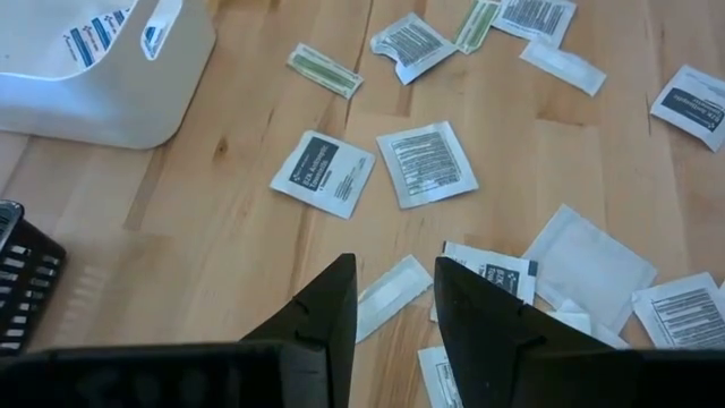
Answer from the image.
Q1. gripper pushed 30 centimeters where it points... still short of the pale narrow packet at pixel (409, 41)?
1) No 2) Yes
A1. 1

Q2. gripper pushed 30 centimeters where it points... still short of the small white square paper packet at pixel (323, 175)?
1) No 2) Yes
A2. 1

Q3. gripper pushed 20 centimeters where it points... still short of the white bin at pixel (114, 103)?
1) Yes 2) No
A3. 2

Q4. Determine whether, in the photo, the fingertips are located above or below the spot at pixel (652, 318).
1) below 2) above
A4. 2

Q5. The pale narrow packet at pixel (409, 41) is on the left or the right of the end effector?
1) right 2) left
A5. 1

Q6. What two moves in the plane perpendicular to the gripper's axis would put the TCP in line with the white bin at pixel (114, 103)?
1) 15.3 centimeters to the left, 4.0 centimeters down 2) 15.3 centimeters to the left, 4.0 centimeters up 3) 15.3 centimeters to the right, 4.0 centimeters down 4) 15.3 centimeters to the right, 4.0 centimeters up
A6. 2

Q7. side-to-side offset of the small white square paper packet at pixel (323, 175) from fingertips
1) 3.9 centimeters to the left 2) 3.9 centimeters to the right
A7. 1

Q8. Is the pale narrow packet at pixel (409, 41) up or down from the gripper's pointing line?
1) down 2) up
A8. 2

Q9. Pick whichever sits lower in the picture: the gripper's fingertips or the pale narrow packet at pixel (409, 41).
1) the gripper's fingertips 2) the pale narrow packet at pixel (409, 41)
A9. 1

